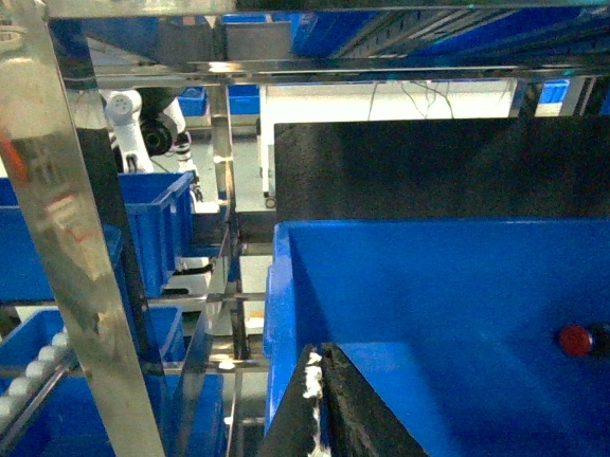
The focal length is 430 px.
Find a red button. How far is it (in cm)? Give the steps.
Pixel: (575, 341)
Edge pixels: (575, 325), (575, 355)
Apparent size = 355 - 325 = 30 px
Actual size ≈ 3.7 cm
Distance = focal length · actual size / apparent size = 430 · 3.7 / 30 = 53.0 cm
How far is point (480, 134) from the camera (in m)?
0.46
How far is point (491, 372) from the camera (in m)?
0.50
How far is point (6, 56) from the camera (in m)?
0.16
